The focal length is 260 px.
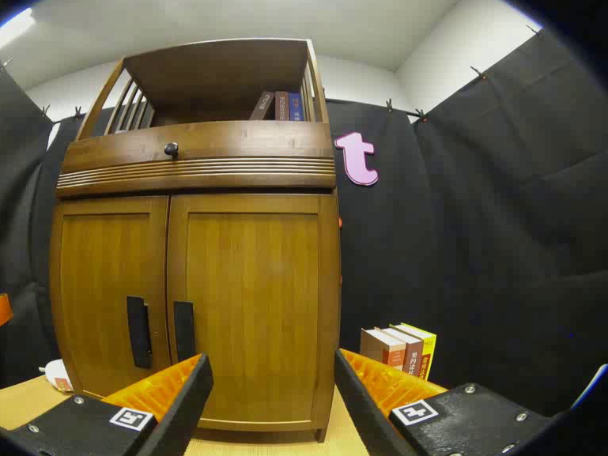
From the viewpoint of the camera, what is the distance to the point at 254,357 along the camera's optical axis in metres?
0.358

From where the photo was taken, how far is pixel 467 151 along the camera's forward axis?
915 mm

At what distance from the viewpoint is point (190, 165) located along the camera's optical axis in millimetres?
395

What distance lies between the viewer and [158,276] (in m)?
0.356

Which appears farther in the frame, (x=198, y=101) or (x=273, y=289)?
(x=198, y=101)

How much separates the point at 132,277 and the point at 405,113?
1498 mm

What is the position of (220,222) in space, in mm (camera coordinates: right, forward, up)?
(-134, 389, 11)

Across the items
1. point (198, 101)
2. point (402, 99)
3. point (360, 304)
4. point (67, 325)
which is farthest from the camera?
point (402, 99)

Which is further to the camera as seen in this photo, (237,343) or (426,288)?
(426,288)

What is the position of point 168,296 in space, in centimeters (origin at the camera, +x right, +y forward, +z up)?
(-21.9, 35.4, -12.8)

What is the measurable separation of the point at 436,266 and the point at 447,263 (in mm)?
60

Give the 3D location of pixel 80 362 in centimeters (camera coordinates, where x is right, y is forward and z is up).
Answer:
(-44.8, 28.8, -31.7)

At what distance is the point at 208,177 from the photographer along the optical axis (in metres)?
0.395

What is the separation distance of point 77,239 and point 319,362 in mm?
517

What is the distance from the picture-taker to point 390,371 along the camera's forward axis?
109 millimetres

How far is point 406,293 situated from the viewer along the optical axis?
3.269 feet

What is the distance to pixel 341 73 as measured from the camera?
1.754 meters

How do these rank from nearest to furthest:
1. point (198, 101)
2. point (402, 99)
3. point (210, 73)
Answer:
point (210, 73)
point (198, 101)
point (402, 99)

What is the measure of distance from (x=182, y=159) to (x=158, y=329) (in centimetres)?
34.2

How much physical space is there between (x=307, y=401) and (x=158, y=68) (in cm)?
107.8

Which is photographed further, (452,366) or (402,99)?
(402,99)

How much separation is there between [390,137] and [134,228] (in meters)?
1.201

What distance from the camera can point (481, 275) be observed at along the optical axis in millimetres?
828
